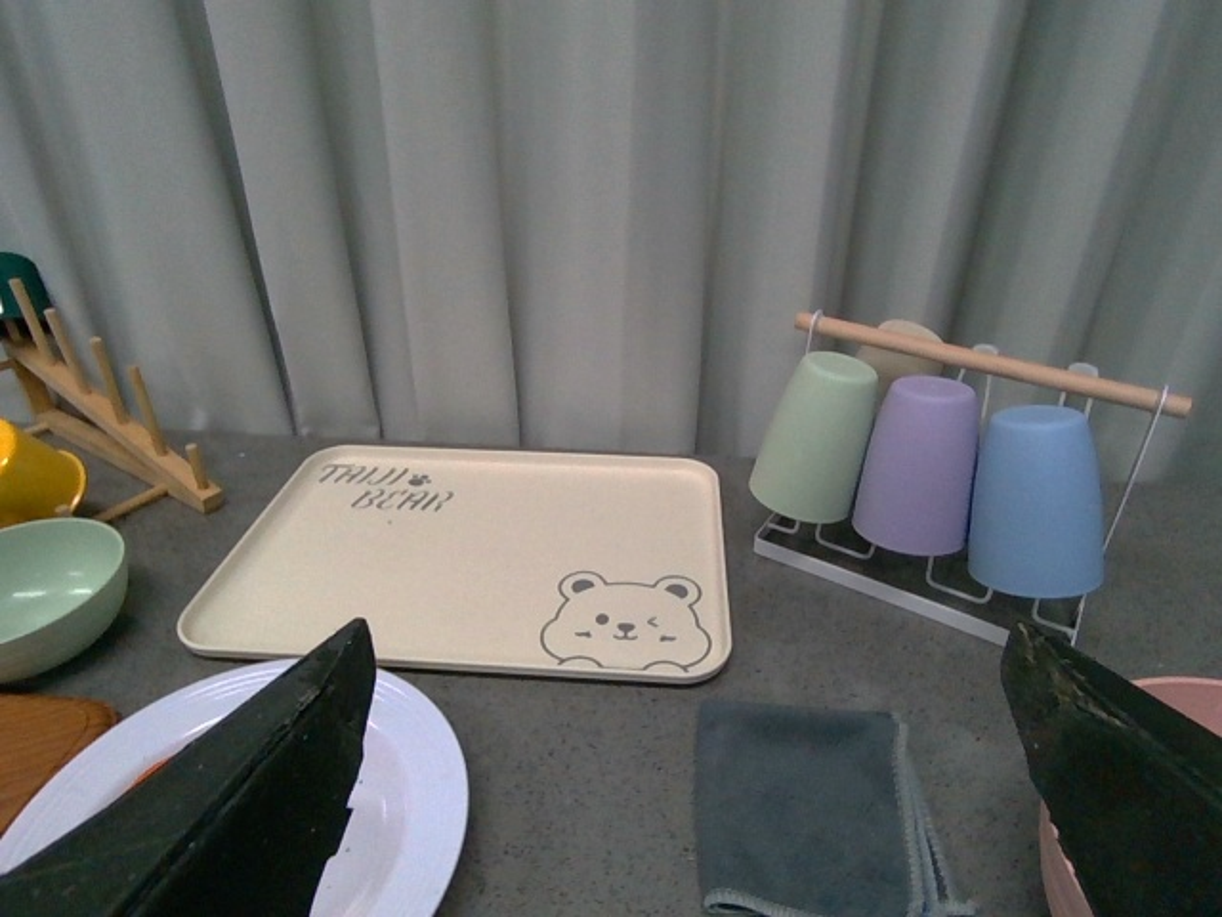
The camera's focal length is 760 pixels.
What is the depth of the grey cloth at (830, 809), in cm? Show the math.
Actual size: about 12.1 cm
Endpoints: (695, 809), (925, 809)
Apparent size = 925 - 695 = 230 px
Distance from the camera = focal length * actual size / apparent size = 760 * 12.1 / 230 = 40.0 cm
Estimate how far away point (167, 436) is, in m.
0.77
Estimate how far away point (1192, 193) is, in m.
0.61
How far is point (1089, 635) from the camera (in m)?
0.53
